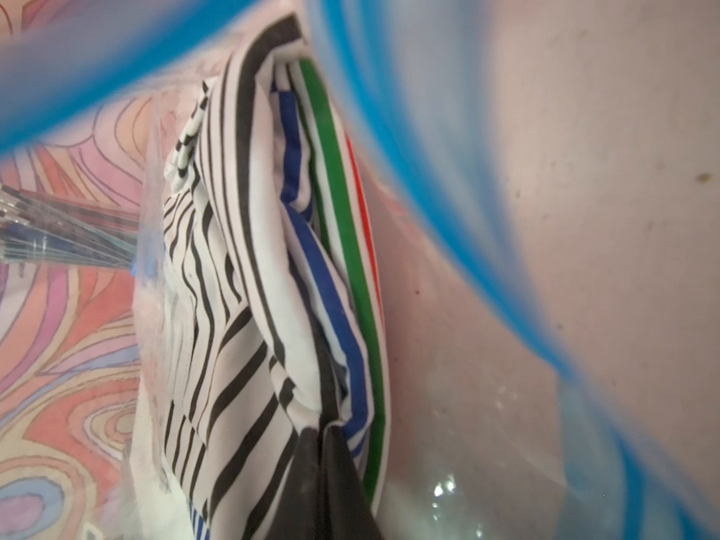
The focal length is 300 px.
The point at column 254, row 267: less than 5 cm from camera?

No

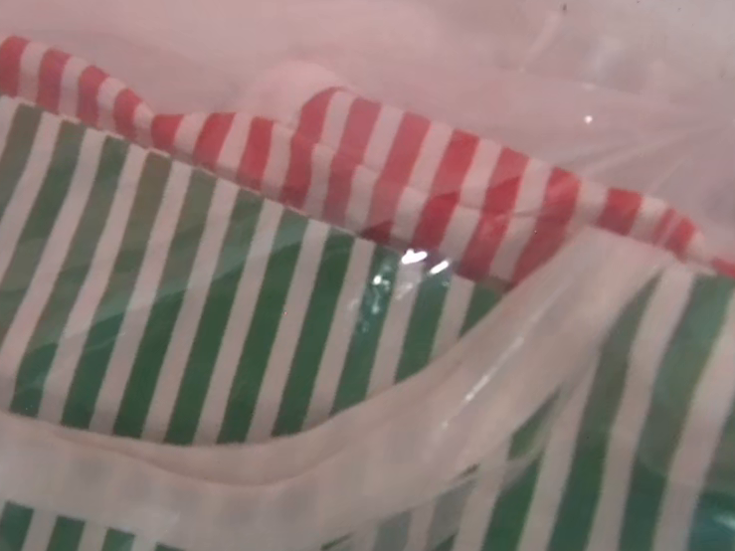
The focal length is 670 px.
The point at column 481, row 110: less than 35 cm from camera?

Yes

